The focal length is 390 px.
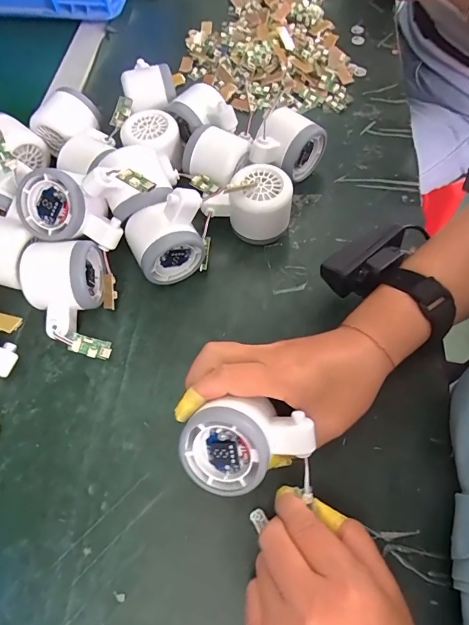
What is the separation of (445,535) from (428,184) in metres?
0.65

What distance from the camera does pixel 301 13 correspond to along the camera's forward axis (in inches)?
21.12

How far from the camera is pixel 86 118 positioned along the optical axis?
1.357ft

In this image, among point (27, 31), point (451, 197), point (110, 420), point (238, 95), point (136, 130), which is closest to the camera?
point (110, 420)

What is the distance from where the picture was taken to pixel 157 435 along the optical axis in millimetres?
306

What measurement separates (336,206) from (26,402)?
345 millimetres

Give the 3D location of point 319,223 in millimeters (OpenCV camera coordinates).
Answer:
(87, -91, 396)

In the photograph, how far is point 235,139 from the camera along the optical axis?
383mm

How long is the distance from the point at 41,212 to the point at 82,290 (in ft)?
0.25

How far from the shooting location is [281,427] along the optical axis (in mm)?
254

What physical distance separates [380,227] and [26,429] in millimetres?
367

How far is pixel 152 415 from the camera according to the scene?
313mm

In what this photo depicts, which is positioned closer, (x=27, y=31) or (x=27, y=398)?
(x=27, y=398)

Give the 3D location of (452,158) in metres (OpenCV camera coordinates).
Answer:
(0.384, -0.272, 0.687)

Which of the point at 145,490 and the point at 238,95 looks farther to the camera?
the point at 238,95

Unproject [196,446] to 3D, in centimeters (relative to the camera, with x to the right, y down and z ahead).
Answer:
(-2.5, 8.8, 25.6)

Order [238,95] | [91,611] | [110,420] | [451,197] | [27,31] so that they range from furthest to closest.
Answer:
[451,197] > [27,31] > [238,95] > [110,420] > [91,611]

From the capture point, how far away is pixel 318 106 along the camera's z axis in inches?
18.43

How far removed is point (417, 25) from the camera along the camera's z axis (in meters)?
0.63

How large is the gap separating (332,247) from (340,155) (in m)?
0.12

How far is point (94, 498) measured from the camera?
287mm

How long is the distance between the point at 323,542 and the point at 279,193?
0.27 m

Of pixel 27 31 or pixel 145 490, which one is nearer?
pixel 145 490
